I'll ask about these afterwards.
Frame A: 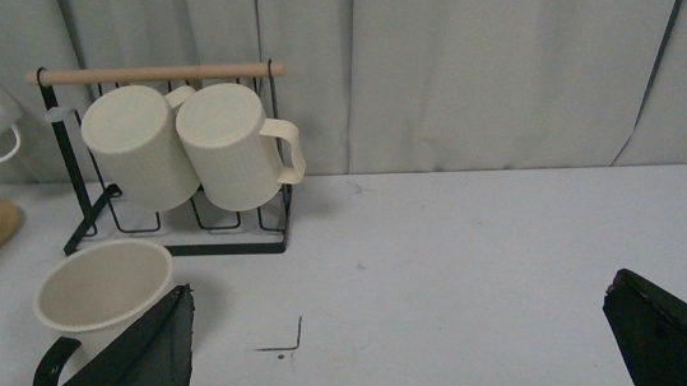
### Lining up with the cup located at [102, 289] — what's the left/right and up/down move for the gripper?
Lining up the fingers on the cup located at [102, 289] means moving them 20 centimeters left and 21 centimeters down.

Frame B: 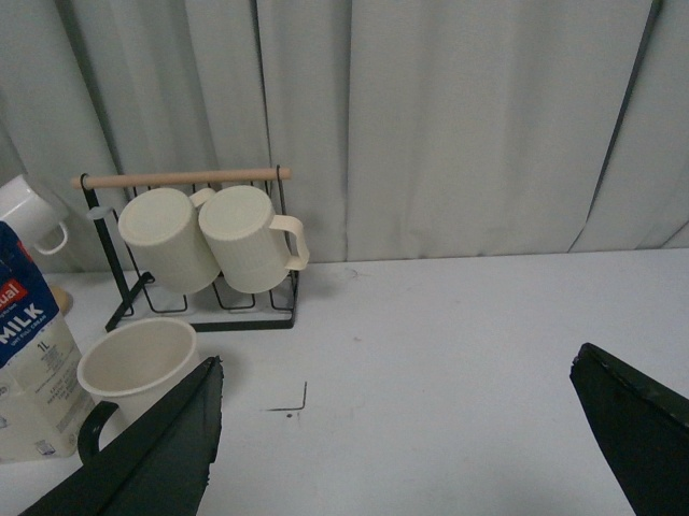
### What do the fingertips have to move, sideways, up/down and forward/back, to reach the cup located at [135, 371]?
To land the fingertips on the cup located at [135, 371], translate the gripper 21 centimeters left, 22 centimeters down and 22 centimeters forward.

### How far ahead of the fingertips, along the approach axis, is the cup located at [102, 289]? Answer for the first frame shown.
Along the gripper's pointing direction, the cup located at [102, 289] lies ahead of the fingertips by 23 centimeters.

